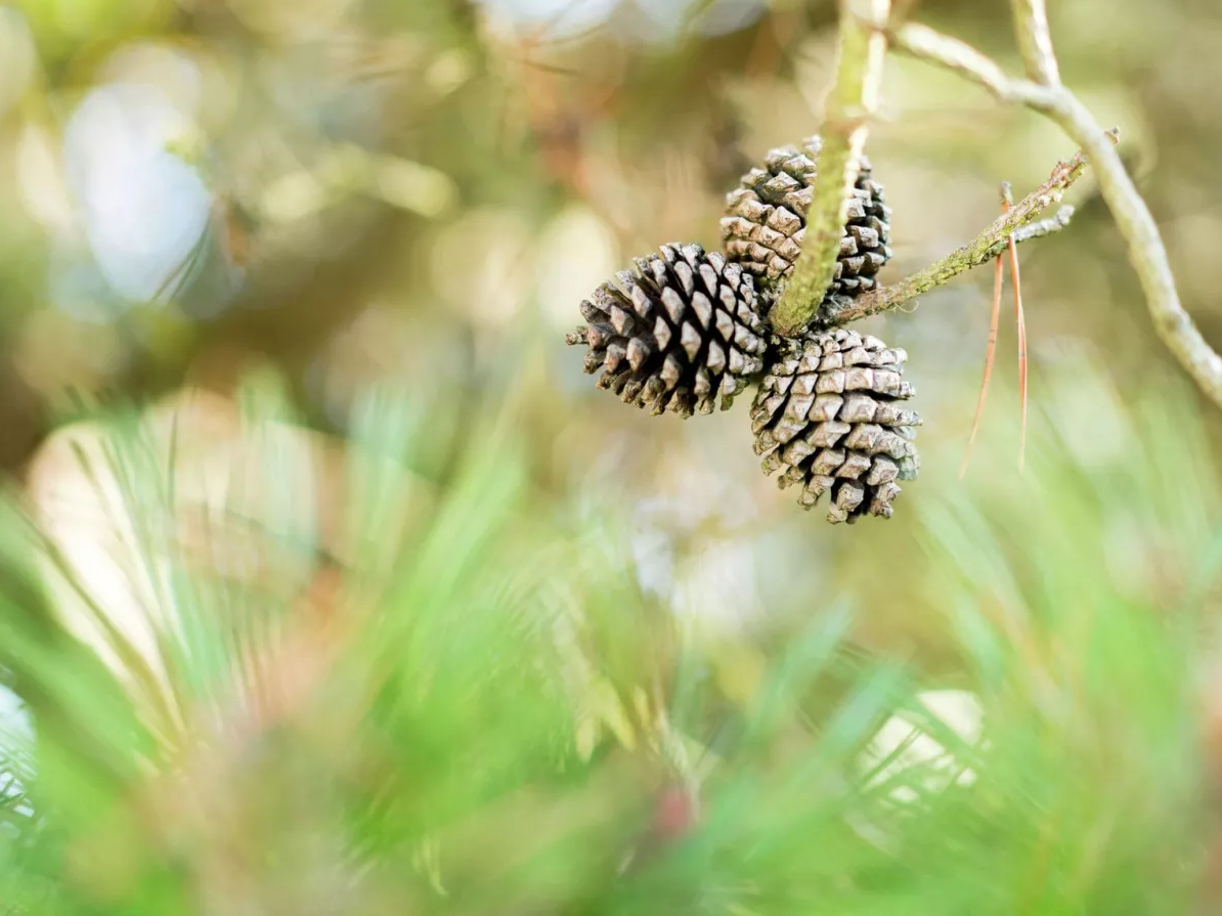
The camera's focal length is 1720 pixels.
[INFO] dist the bare twig seen at (1185, 326) to the pine needle seen at (1019, 341): 4.1 cm.
[INFO] dist the spot at (184, 603) to the cluster of pine cones seen at (733, 341): 14.7 cm.
[INFO] dist the spot at (625, 618) to the spot at (251, 731): 15.1 cm.
[INFO] the bare twig seen at (1185, 326) camera depth: 39.5 cm.
[INFO] camera-nearest of the spot at (625, 618) and the spot at (285, 726): The spot at (285, 726).
[INFO] measured depth of the pine needle seen at (1019, 341): 41.9 cm.
